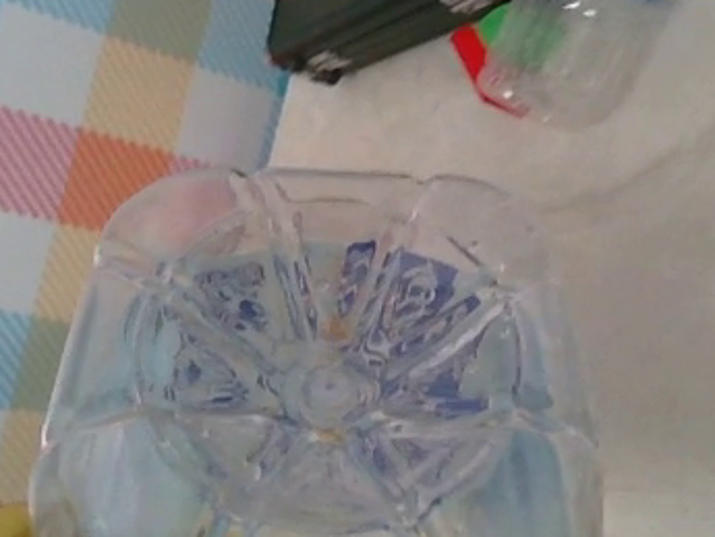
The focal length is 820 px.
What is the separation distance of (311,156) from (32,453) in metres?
0.373

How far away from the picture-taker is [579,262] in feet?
1.338

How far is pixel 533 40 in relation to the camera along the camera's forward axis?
384 millimetres

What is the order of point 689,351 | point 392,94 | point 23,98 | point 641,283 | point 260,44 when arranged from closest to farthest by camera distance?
point 689,351 → point 641,283 → point 392,94 → point 23,98 → point 260,44

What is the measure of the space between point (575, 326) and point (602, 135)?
9.8cm

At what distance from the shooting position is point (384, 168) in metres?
0.584

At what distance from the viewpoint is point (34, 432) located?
2.467ft

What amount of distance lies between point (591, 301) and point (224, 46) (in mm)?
513

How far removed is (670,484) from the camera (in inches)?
13.40

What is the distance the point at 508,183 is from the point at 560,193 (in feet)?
0.142

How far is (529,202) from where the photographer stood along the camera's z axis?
447mm

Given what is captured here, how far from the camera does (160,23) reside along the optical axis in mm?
750

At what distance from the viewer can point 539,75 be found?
392 millimetres

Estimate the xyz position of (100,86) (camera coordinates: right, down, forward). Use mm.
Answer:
(-230, -164, 732)

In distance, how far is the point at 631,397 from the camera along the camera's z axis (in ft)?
1.198

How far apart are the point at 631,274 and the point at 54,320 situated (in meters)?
0.545

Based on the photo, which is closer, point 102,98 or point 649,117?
point 649,117

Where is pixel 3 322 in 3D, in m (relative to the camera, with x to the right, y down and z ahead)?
(-0.310, 0.047, 0.723)

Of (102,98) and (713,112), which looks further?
(102,98)

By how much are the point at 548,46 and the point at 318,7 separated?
23.8 cm

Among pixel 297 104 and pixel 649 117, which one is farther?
pixel 297 104

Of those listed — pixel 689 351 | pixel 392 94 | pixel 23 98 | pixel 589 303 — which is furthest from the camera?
pixel 23 98

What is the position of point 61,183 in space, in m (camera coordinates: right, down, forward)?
(-0.263, -0.076, 0.729)
